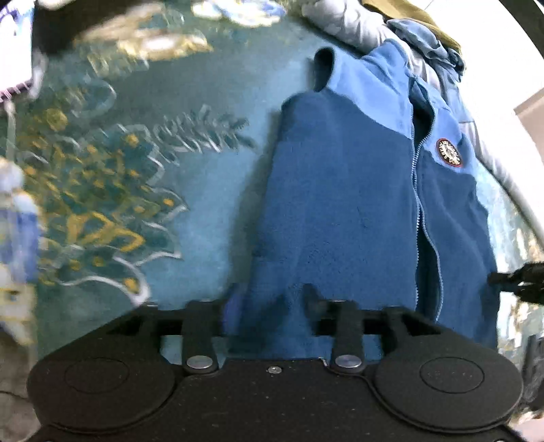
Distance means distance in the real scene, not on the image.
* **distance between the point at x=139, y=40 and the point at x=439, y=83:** 56 cm.
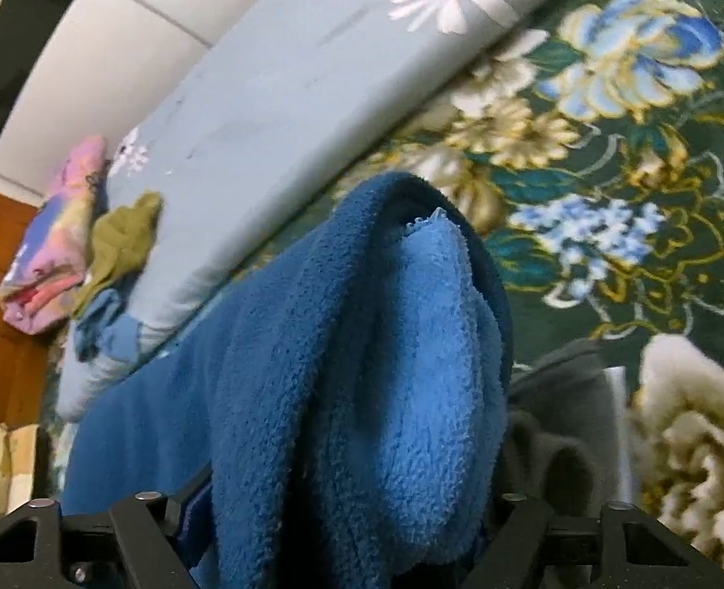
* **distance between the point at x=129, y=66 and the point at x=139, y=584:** 207 cm.
